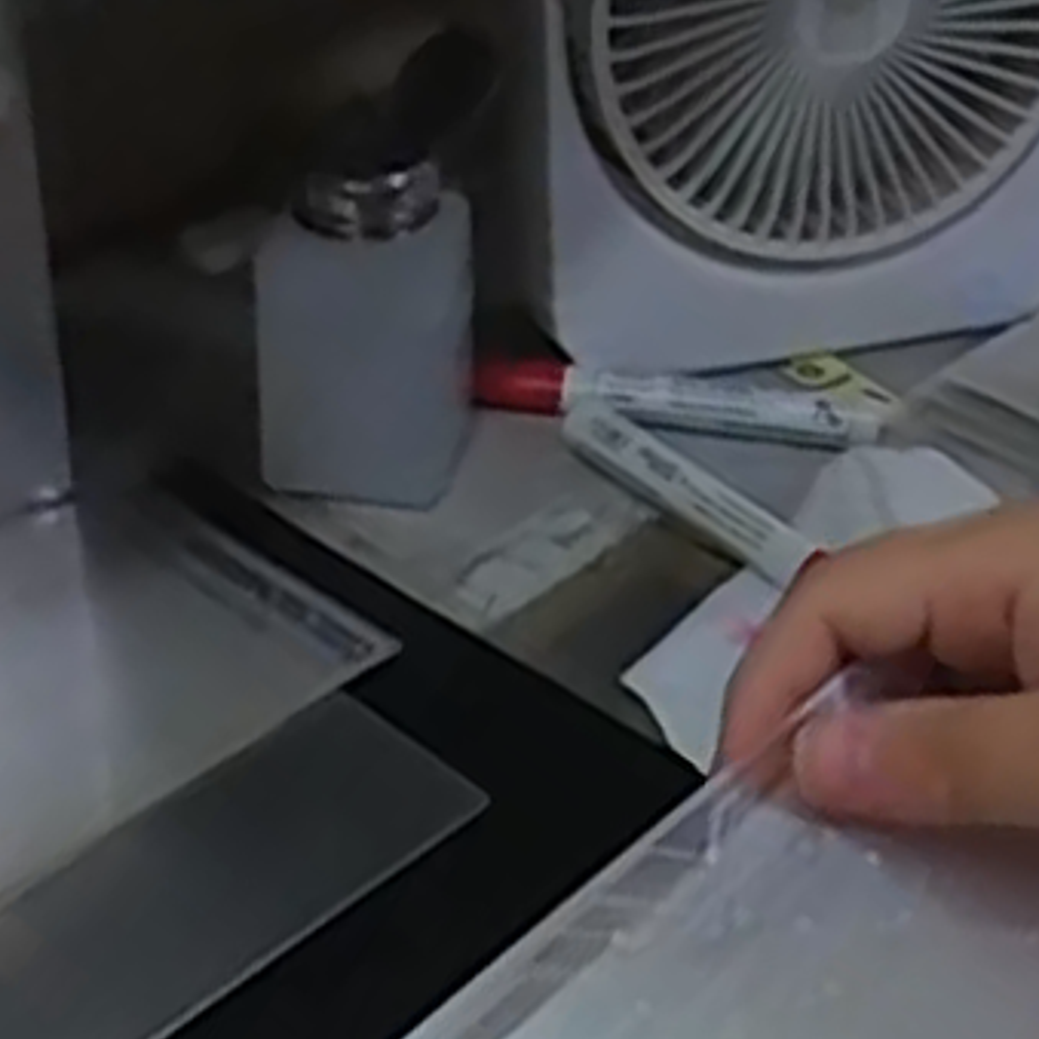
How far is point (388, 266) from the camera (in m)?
0.494
